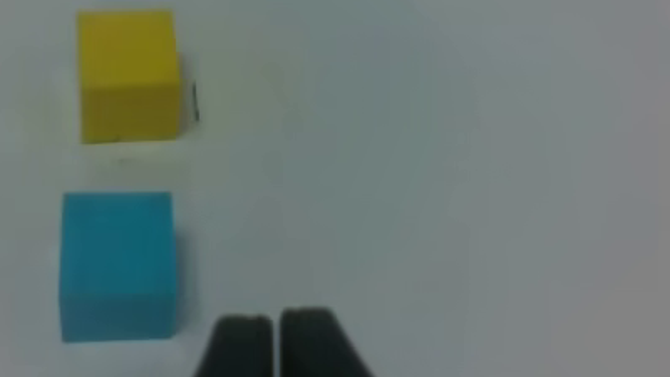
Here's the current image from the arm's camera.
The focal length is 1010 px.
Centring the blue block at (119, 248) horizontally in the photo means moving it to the right.
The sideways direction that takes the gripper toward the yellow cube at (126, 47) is left.
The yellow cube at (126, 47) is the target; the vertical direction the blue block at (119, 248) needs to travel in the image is up.
